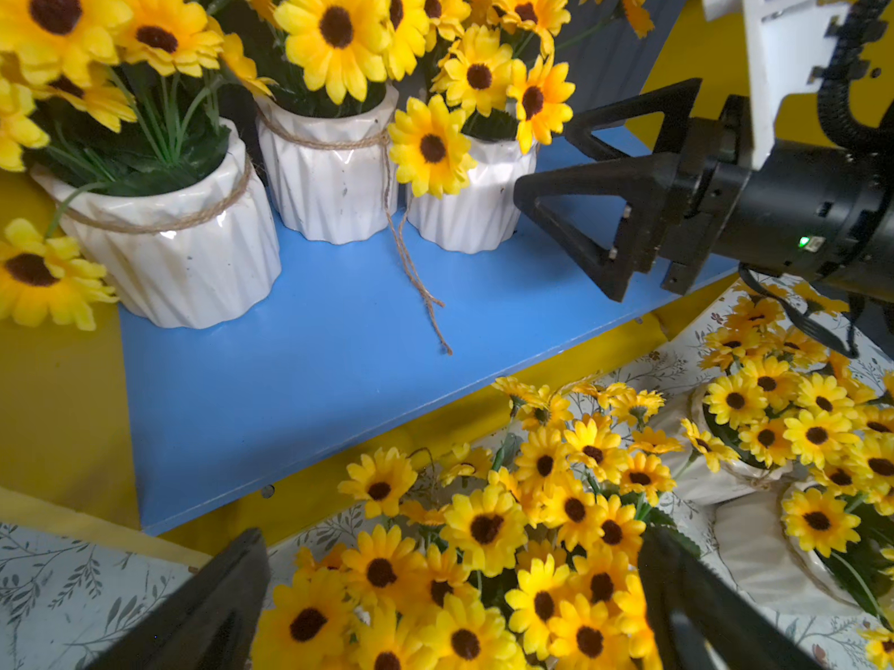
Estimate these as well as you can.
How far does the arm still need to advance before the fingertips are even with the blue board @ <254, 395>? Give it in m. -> 0.105
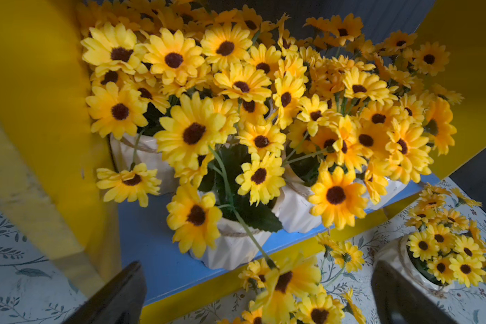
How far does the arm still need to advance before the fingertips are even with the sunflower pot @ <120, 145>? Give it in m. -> 0.119
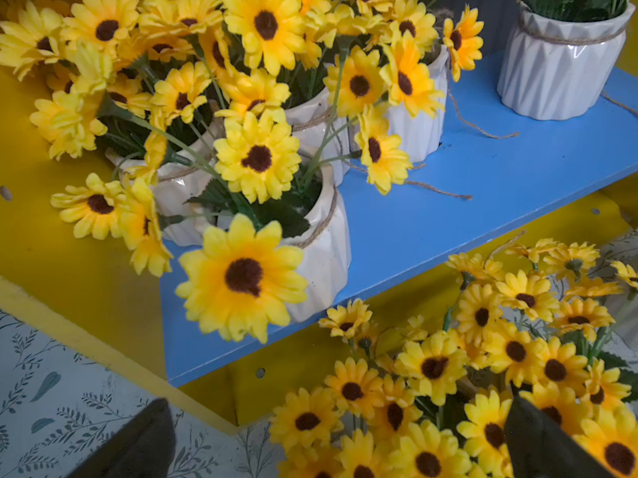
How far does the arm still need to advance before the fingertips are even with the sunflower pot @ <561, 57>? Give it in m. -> 0.249
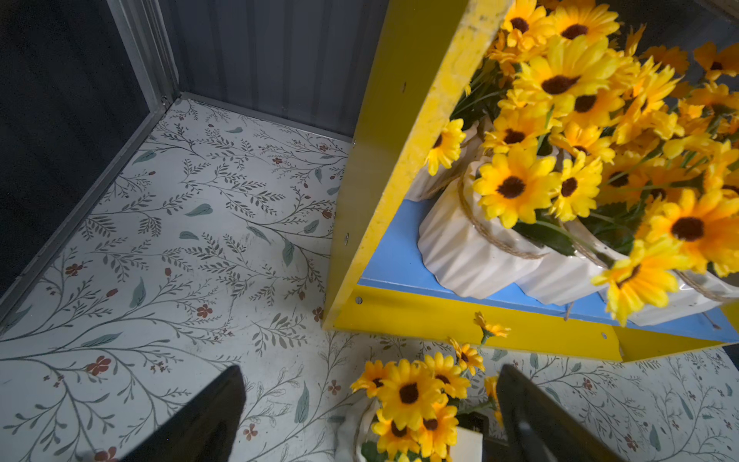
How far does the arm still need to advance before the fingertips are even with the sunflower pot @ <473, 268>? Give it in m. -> 0.101
